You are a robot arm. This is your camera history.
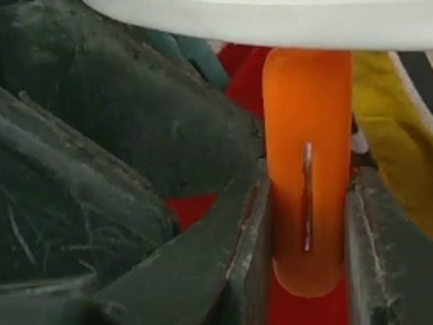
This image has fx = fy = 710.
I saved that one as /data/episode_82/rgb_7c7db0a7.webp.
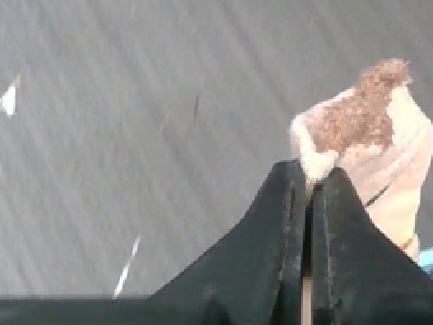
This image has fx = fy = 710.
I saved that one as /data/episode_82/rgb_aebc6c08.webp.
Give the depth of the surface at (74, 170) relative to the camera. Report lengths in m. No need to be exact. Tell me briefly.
0.37 m.
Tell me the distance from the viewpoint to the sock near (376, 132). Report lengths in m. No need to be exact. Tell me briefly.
Approximately 0.14 m.
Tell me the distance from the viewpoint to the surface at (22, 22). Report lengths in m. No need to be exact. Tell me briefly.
I'd say 0.39 m.
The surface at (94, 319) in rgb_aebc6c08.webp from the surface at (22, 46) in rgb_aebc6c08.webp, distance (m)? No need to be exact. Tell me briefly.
About 0.37 m apart.
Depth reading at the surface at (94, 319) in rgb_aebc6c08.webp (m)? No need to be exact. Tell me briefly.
Roughly 0.04 m.
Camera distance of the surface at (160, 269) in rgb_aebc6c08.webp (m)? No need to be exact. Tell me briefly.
0.35 m.
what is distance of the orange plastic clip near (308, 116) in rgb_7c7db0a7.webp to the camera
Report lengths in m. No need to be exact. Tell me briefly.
Roughly 0.12 m from the viewpoint.
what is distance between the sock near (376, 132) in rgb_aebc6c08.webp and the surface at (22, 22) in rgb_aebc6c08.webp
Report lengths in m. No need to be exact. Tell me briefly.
Just about 0.29 m.
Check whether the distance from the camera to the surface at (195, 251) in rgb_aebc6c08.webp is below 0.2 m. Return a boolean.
False
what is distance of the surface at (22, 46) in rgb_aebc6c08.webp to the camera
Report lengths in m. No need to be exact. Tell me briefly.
0.38 m.
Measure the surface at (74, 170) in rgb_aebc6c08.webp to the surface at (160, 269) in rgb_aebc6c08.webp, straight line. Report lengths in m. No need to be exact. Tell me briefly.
About 0.06 m apart.
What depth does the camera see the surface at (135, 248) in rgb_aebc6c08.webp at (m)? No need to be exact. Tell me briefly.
The surface at (135, 248) in rgb_aebc6c08.webp sits about 0.36 m away.
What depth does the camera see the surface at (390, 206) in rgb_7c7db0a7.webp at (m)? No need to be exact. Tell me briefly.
0.11 m.
